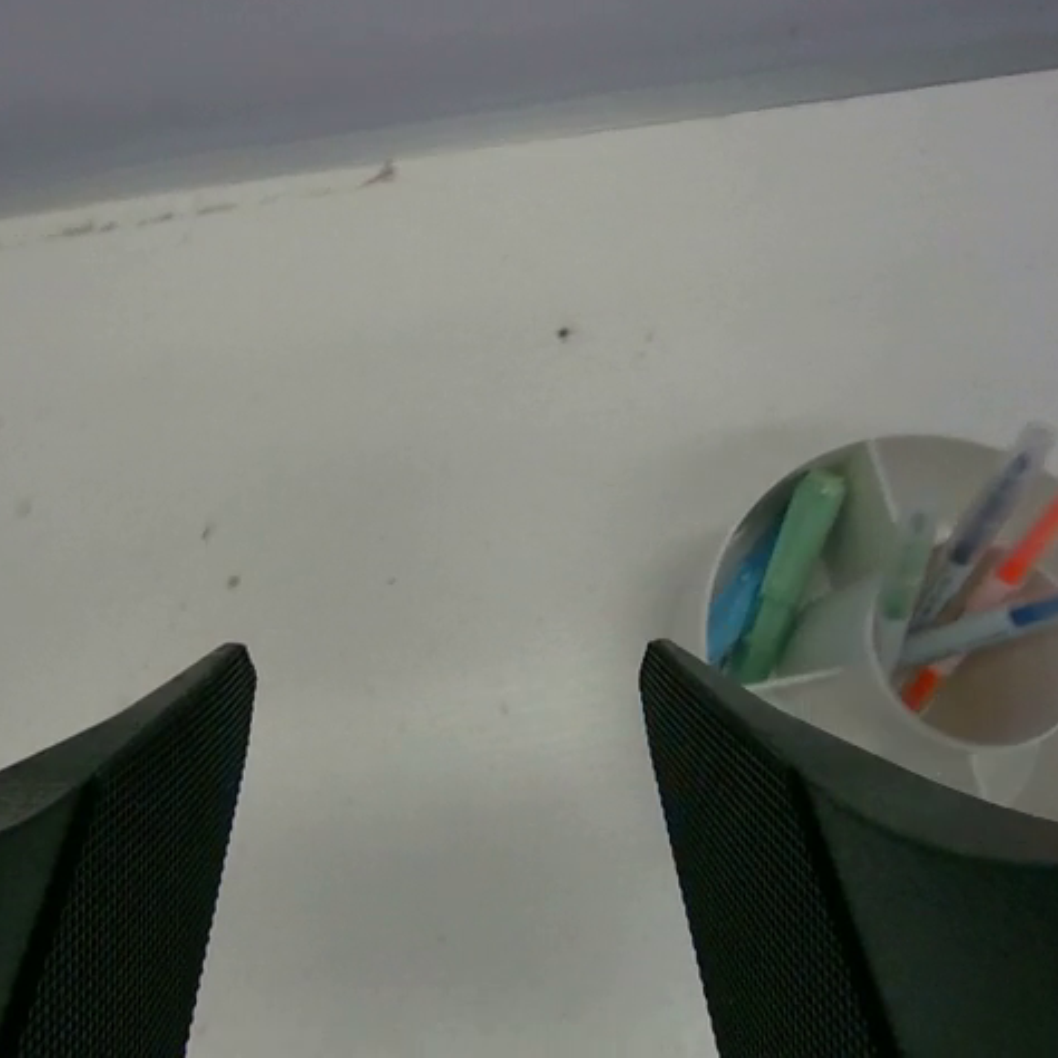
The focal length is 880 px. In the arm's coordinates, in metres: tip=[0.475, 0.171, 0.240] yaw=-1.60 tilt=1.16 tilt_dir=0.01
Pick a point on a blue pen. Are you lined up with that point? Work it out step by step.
Blue pen: at (1001, 623)
Going straight down, the gripper lands at: (498, 728)
Error right in the picture ≈ 0.152 m
Error up in the picture ≈ 0.022 m
Picture right, in the arm's axes = (cos(yaw), sin(yaw)) = (cos(-1.60), sin(-1.60)) = (-0.029, -1.000)
Picture up, in the arm's axes = (-sin(yaw), cos(yaw)) = (1.000, -0.029)
Move = error right × picture right + error up × picture up = 0.152 × (-0.029, -1.000) + 0.022 × (1.000, -0.029) = (0.018, -0.153) m
Target = tip + move = (0.475, 0.171) + (0.018, -0.153) = (0.493, 0.018) m
Length of the move = √(0.018² + (-0.153)²) = 0.154 m
Lined up (within 0.02 m)? 0.154 ≥ 0.02, so no
